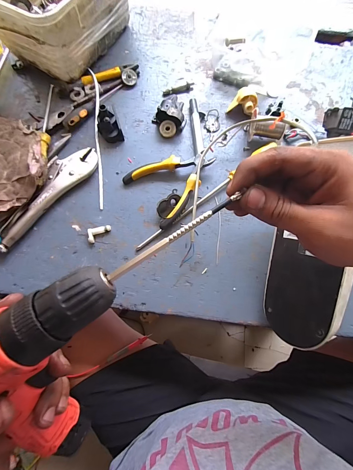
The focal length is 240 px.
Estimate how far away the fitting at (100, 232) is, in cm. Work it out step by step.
Opposite edges: (87, 235), (111, 230)
Actual span ≈ 4.0 cm
Apparent span = √((111 − 87)² + (235 − 230)²) = 25 px
Depth = focal length × actual span ÷ apparent span = 240 × 4.0 ÷ 25 = 38.4 cm
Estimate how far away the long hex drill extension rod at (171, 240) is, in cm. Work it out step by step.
Opposite edges: (108, 280), (241, 193)
Actual span ≈ 12.3 cm
Apparent span = √((241 − 108)² + (280 − 193)²) = 159 px
Depth = focal length × actual span ÷ apparent span = 240 × 12.3 ÷ 159 = 18.6 cm
